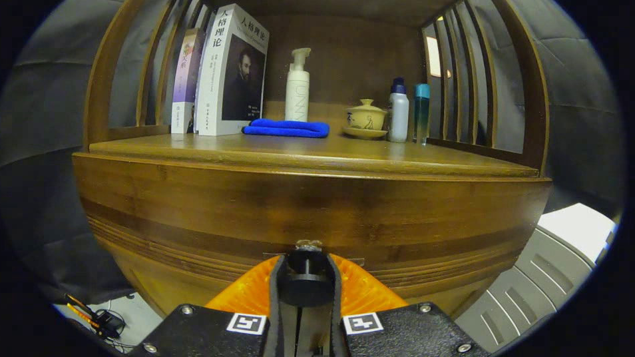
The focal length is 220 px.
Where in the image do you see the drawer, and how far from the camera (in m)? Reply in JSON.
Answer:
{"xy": [306, 213], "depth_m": 0.161}

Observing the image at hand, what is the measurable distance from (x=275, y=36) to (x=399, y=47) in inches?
12.20

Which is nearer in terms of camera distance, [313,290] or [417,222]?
[313,290]

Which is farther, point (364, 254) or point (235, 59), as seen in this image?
point (235, 59)

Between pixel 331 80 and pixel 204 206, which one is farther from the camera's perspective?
pixel 331 80

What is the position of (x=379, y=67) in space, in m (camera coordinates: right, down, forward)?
(0.151, -0.299, 0.442)

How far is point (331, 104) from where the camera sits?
470mm

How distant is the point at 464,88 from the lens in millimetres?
296

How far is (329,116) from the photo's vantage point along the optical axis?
0.478 metres

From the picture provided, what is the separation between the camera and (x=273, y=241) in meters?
0.165

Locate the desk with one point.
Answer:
[406,161]

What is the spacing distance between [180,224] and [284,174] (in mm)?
108

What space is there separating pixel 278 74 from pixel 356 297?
1.651ft

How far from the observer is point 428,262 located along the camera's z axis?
0.574 ft

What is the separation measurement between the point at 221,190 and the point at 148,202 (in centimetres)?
8.5

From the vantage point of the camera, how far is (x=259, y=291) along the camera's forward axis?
0.101 metres

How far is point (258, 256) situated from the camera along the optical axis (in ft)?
0.546

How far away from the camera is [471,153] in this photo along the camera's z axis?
276 mm

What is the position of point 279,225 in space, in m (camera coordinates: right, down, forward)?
(-0.028, 0.042, 0.162)
